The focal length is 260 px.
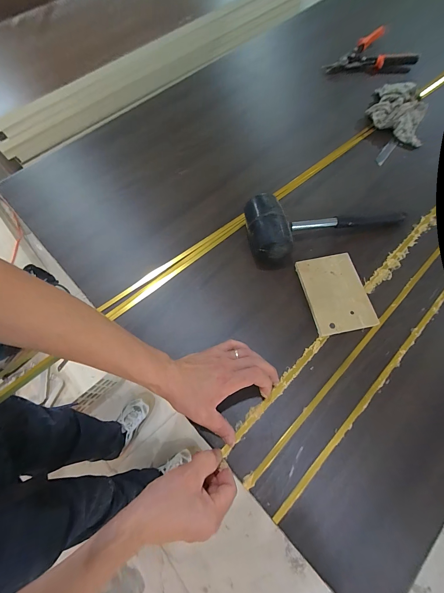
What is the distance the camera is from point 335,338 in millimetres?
422

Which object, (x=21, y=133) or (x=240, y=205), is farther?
(x=21, y=133)

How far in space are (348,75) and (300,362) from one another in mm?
806

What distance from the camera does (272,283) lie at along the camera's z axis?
468mm

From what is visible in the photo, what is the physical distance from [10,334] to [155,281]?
24.3 cm

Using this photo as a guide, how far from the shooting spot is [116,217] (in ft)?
1.758

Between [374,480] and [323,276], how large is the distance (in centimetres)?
30.2

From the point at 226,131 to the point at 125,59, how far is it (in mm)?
1171

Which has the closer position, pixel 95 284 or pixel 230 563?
pixel 95 284

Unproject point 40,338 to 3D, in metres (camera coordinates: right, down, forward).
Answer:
(-0.185, 0.043, 0.266)

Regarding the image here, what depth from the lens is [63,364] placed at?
1.059 metres

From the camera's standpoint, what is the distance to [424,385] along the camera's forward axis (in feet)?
1.289

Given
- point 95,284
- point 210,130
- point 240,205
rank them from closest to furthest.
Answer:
1. point 95,284
2. point 240,205
3. point 210,130

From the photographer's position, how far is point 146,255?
49.9 centimetres

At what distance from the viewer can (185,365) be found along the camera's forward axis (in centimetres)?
36.9

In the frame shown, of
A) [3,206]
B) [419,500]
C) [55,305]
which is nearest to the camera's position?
[55,305]

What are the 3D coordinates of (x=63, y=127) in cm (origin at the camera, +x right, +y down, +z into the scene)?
(-77.7, -82.6, 127.9)

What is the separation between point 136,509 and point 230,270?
358mm

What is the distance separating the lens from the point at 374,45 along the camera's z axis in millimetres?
762

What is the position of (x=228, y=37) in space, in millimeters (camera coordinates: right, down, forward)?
(39, -1586, 1598)

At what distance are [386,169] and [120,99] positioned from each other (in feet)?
4.856

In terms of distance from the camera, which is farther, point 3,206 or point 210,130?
point 3,206

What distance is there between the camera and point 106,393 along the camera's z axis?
1.185 metres
